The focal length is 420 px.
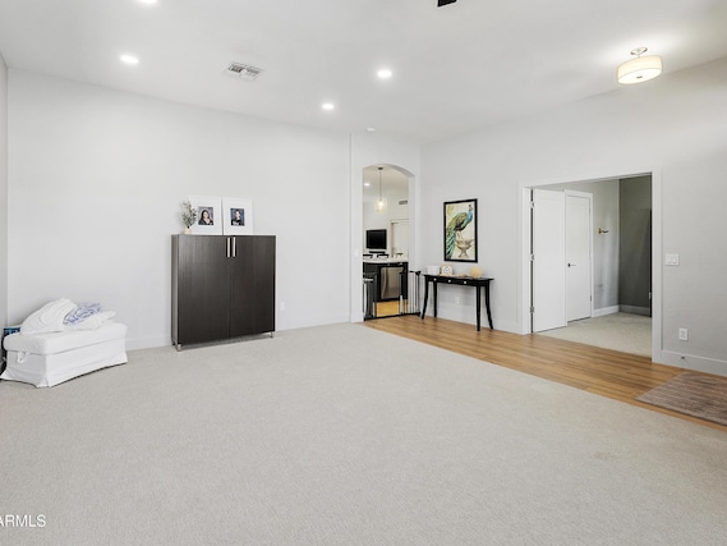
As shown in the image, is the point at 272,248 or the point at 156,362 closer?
the point at 156,362

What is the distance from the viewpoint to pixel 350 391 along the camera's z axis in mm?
3375

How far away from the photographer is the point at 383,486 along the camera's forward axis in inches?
81.0

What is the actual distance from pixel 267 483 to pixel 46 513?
3.07ft

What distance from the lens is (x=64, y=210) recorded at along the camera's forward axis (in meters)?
4.29

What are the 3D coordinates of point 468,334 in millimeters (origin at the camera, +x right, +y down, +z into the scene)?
(1385, 810, 5596)

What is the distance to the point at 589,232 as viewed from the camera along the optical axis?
21.9 ft

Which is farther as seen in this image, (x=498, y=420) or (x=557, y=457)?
(x=498, y=420)

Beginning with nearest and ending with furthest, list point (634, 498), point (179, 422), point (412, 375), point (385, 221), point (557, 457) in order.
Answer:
1. point (634, 498)
2. point (557, 457)
3. point (179, 422)
4. point (412, 375)
5. point (385, 221)

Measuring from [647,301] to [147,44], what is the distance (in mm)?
7819

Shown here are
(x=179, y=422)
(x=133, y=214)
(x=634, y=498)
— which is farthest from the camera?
(x=133, y=214)

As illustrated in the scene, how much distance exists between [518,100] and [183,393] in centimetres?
460

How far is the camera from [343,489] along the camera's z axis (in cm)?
204

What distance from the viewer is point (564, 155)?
5066 millimetres

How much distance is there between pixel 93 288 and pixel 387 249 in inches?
339

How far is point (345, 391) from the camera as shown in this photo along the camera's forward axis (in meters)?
3.37

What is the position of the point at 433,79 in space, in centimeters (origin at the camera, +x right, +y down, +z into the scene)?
(71, -196, 430)

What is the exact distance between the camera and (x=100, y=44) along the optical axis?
3.55 metres

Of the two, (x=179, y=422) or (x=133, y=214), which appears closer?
(x=179, y=422)

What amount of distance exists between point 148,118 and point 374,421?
4166mm

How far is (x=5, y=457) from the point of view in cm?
232

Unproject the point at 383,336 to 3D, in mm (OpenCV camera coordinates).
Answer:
(261, 814, 5399)

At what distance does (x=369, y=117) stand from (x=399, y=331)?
287 centimetres
